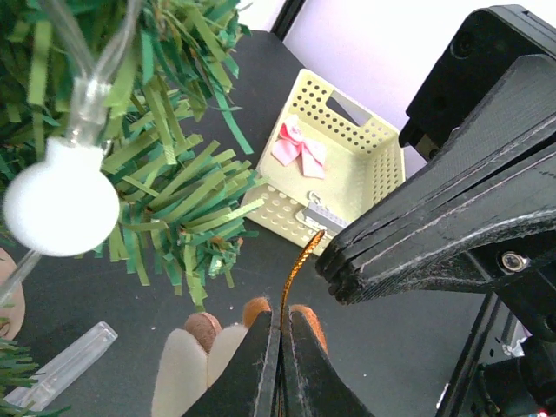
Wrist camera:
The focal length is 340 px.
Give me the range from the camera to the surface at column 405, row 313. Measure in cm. 47.2
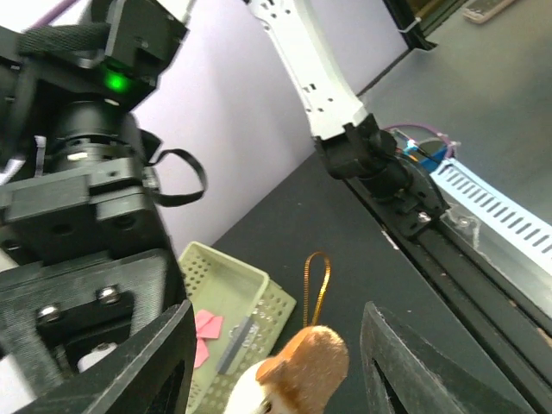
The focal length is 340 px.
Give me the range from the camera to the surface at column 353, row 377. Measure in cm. 40.1
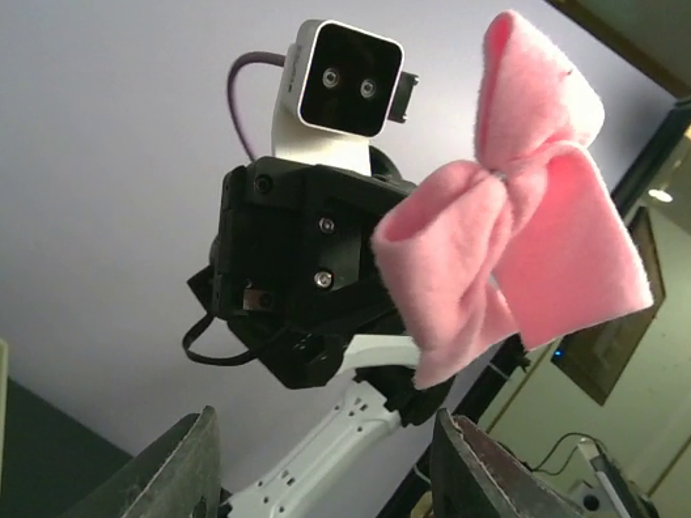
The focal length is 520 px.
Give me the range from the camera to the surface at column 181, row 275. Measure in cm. 79.6
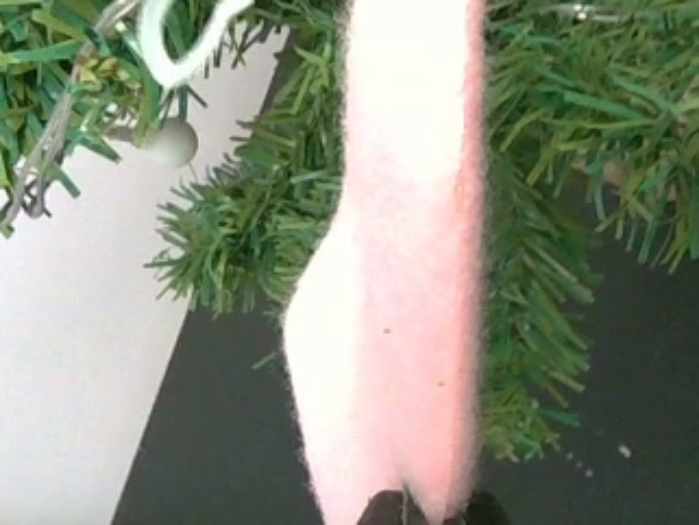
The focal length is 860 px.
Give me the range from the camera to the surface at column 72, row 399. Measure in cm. 69.2
